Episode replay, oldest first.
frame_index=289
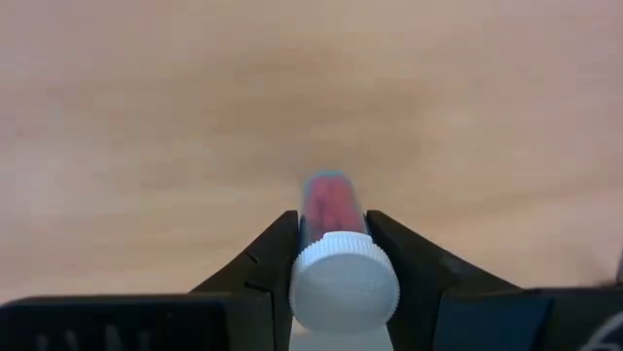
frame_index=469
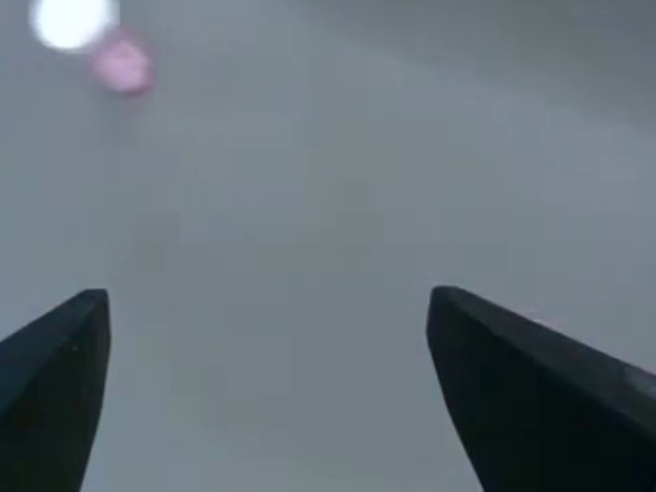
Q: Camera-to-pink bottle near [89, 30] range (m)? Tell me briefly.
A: It's about 0.212 meters away.
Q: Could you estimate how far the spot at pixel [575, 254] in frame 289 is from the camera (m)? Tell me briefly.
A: Roughly 0.159 meters.
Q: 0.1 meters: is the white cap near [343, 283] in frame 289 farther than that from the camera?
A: no
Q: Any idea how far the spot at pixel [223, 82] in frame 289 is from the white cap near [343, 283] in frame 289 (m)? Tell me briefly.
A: 0.087 meters or so.
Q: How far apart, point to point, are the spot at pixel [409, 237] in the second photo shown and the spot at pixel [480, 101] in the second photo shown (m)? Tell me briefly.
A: Roughly 0.063 meters in a straight line.
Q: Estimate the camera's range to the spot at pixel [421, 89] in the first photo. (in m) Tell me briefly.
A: Depth: 0.125 meters.
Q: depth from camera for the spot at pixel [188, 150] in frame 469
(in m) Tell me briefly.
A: The depth is 0.272 meters.
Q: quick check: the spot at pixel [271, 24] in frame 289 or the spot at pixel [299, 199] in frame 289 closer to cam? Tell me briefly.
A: Closer: the spot at pixel [271, 24] in frame 289
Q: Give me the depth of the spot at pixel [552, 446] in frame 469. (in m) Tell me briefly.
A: Looks like 0.081 meters.
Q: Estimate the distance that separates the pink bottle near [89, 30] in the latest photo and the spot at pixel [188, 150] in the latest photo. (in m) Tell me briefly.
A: About 0.073 meters, straight-line.
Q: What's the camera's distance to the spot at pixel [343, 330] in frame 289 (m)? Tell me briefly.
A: 0.077 meters, roughly.
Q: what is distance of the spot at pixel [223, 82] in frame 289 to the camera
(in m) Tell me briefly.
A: Looks like 0.120 meters.
